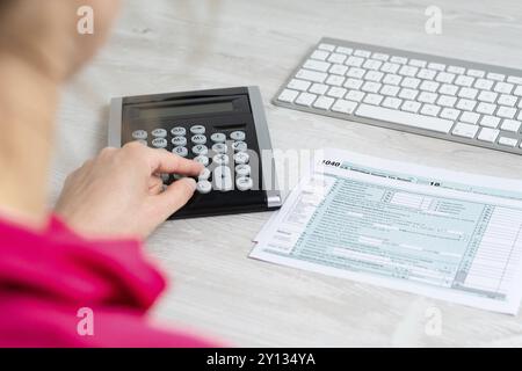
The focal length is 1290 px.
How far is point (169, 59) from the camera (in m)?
1.32
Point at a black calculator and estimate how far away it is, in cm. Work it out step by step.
Pixel: (208, 144)
Opposite edges: (114, 99), (280, 193)
Span in the image = √((280 - 114)² + (193 - 99)²) = 191 px
Physical span ≈ 17.1 cm
Depth = focal length · physical span / span in the image = 1290 · 17.1 / 191 = 115.5 cm
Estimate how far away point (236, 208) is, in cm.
109.0
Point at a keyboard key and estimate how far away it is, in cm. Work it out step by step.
Pixel: (404, 118)
Opposite edges: (357, 109), (450, 126)
Span in the image = √((450 - 357)² + (126 - 109)²) = 95 px
Physical span ≈ 8.7 cm
Depth = focal length · physical span / span in the image = 1290 · 8.7 / 95 = 118.1 cm
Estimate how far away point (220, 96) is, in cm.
121.4
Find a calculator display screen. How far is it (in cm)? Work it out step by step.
Pixel: (186, 109)
Opposite edges: (139, 113), (233, 106)
Span in the image = √((233 - 139)² + (113 - 106)²) = 94 px
Physical span ≈ 8.8 cm
Depth = focal length · physical span / span in the image = 1290 · 8.8 / 94 = 120.8 cm
